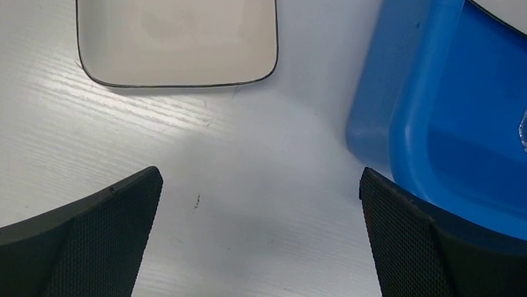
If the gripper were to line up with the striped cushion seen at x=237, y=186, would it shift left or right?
No striped cushion in this image.

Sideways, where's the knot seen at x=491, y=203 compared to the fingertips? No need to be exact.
Not in view.

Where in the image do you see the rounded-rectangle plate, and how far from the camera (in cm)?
x=176, y=0, 30 centimeters

